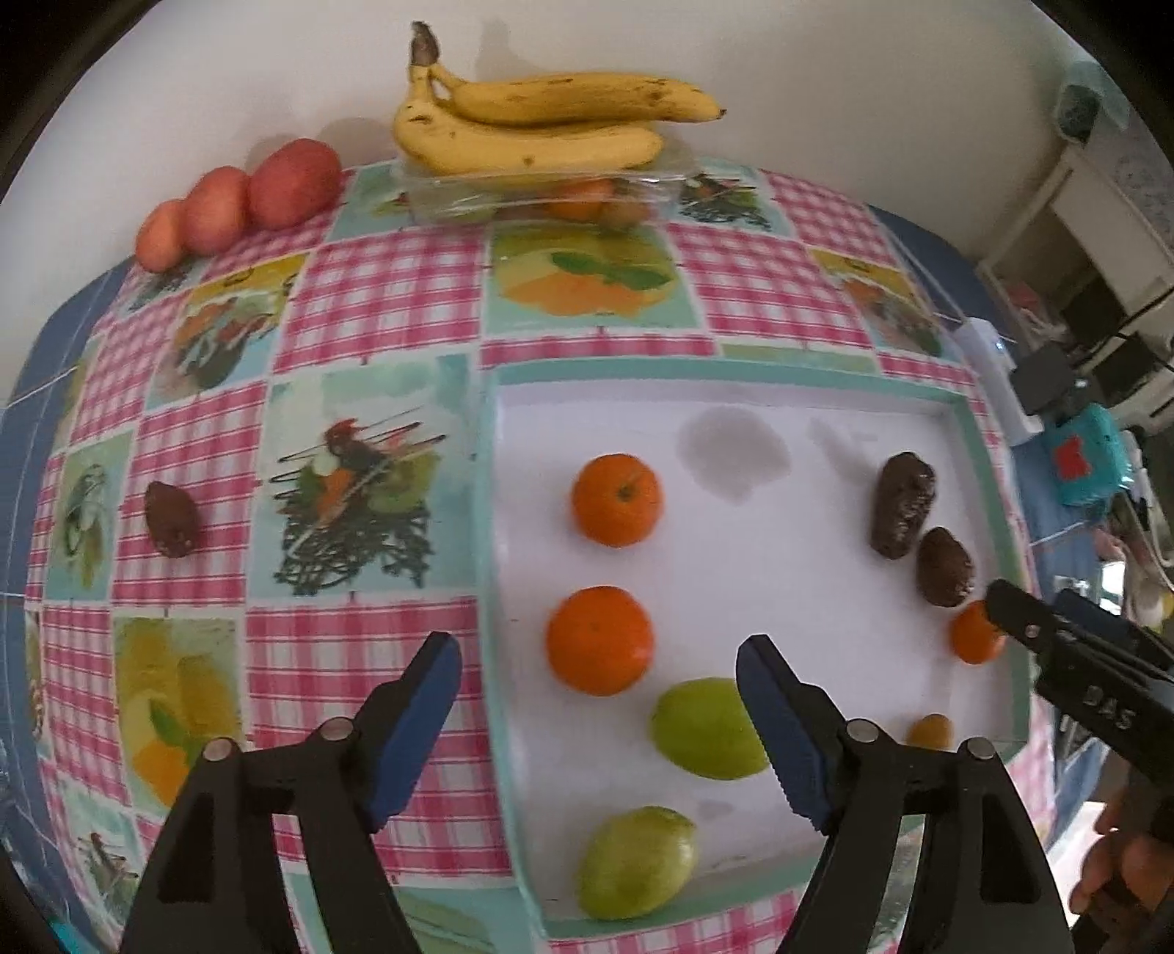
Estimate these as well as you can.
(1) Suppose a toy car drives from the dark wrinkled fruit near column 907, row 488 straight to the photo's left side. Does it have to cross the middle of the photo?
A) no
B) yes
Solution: B
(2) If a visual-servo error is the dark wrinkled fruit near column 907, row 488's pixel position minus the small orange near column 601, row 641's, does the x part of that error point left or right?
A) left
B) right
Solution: B
